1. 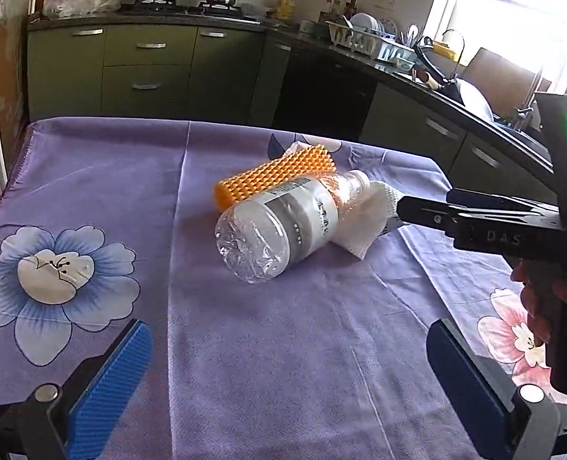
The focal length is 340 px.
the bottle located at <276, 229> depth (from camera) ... 25.1 cm
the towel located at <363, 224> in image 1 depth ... 31.8 cm
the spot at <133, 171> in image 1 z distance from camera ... 35.6 cm
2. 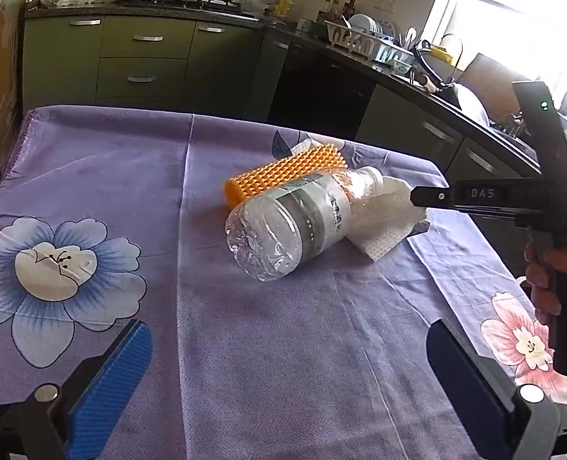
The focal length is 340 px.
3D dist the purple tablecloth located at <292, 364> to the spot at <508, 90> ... 151.9 cm
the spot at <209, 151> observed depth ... 40.5 cm
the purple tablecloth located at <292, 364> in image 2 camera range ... 21.1 cm
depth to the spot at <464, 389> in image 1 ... 7.8 cm
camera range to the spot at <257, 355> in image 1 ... 21.8 cm
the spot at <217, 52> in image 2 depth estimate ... 161.3 cm
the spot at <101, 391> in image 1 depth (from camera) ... 7.3 cm
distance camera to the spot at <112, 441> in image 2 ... 13.6 cm
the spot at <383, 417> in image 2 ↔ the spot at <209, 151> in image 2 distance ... 34.8 cm
